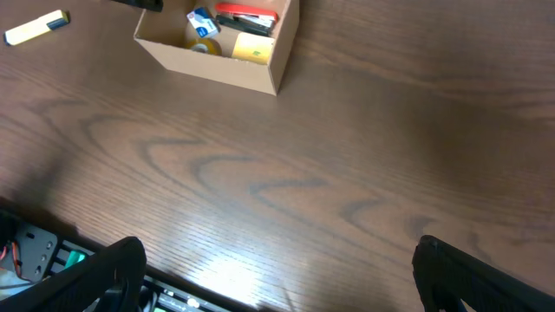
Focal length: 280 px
At what distance from the camera does the point at [221, 88] appear, in cm? Answer in JSON.
=> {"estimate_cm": 45.2}
Quick check: how far is the point at [485, 201] from the point at [497, 295], in cm? Answer in JSON.
=> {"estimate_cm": 41.0}
Distance of the point at [485, 201] from the lens, in cm? Answer in JSON.
=> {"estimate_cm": 38.7}
Would the point at [497, 295] be farther from the viewpoint than the point at [144, 41]? Answer in JSON.
=> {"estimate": false}
How far off is the point at [532, 26] from whoever took this picture, in cm? Answer in JSON.
=> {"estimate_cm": 42.4}
Can you tell if the point at [186, 214] is more than 100 centimetres away from the camera? Answer in JSON.
=> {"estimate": false}
Let me check the distance from the point at [532, 26] to the point at [144, 41]. Report lengths in cm. Answer in JSON.
=> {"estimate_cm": 57.2}
is the point at [489, 159] closer than 30 centimetres to the camera
Answer in JSON.
=> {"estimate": false}
